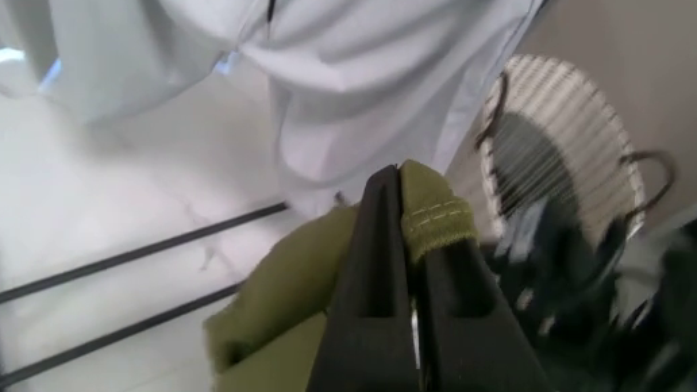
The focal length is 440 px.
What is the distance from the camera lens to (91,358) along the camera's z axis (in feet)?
2.53

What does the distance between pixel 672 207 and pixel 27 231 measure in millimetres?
1619

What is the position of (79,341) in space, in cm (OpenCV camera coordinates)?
(-47.2, 25.5, 77.7)

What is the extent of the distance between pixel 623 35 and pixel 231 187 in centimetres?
120.4

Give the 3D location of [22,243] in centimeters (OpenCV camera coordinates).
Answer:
(-61.1, 9.0, 83.3)

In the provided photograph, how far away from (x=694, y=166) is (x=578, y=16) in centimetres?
57.0

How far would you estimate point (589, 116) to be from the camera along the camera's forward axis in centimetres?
88.4

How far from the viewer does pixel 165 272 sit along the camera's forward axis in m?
0.88

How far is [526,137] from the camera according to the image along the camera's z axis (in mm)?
1016

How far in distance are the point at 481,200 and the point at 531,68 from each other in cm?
37.8

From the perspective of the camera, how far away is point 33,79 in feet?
3.35

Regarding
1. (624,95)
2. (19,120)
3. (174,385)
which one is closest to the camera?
(174,385)

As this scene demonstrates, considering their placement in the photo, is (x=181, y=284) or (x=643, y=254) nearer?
(x=181, y=284)

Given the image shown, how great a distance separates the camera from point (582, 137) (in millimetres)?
902

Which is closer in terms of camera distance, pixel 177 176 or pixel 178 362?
pixel 178 362

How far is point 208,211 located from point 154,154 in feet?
0.63

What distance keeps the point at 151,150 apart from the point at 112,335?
41.9 centimetres

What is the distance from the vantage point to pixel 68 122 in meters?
0.99

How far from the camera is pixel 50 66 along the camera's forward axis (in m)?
1.02

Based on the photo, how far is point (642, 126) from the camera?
1.27m

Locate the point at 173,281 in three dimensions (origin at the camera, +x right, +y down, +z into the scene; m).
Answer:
(-0.344, 0.169, 0.872)

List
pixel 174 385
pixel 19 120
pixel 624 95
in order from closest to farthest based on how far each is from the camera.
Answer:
pixel 174 385, pixel 19 120, pixel 624 95
